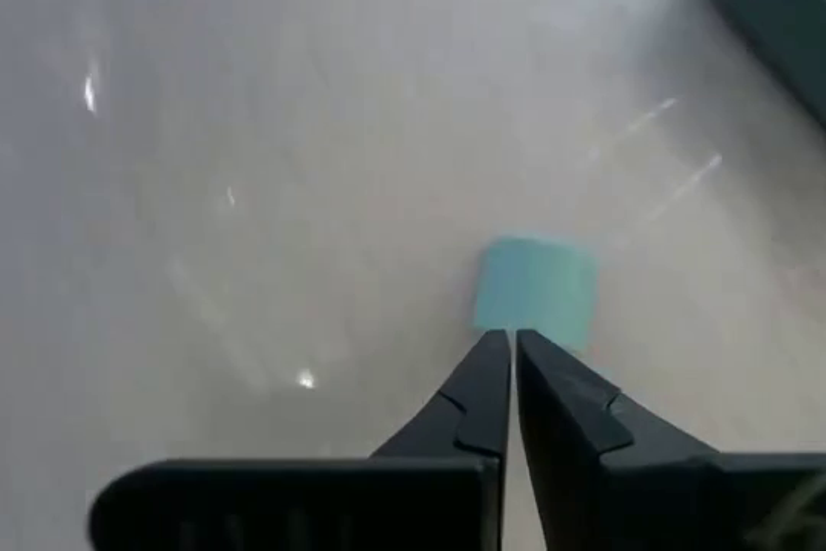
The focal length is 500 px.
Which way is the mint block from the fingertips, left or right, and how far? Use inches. 0.4 inches to the right
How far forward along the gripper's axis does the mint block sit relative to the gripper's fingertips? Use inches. 2.0 inches
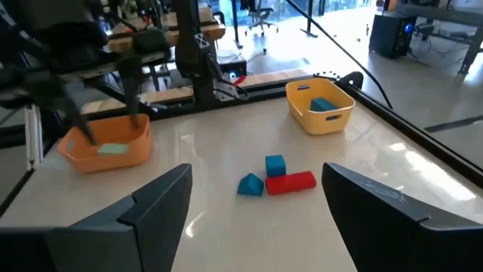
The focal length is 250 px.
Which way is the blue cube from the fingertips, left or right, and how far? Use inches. 1.8 inches to the right
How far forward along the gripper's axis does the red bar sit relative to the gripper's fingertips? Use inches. 9.2 inches
